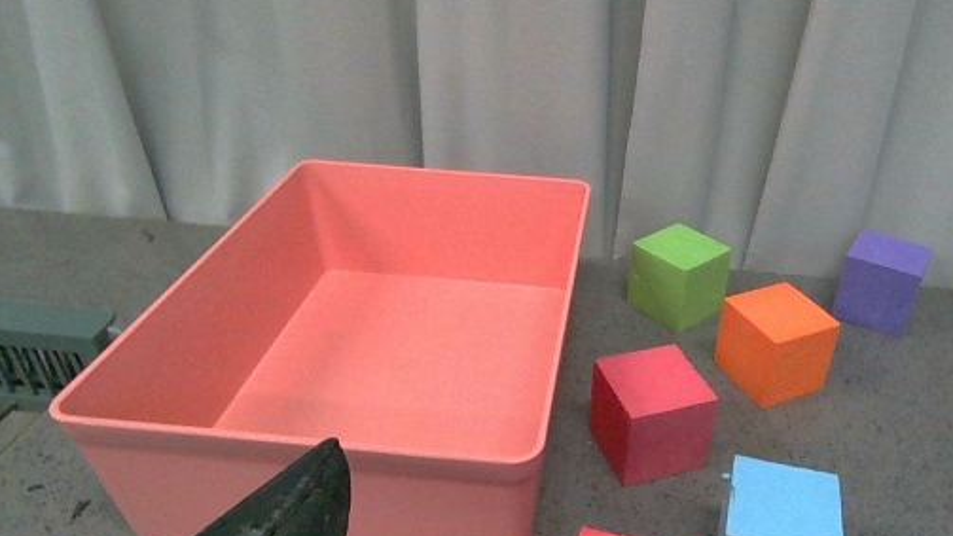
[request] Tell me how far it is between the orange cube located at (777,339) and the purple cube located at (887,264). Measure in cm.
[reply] approximately 16.6 cm
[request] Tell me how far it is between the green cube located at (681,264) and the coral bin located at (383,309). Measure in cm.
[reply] approximately 25.2 cm
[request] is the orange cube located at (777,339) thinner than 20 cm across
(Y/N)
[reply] Y
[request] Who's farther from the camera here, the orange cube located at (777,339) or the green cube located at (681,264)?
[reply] the green cube
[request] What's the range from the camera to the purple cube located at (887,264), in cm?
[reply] approximately 62.9 cm
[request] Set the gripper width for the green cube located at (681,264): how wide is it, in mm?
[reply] approximately 85 mm
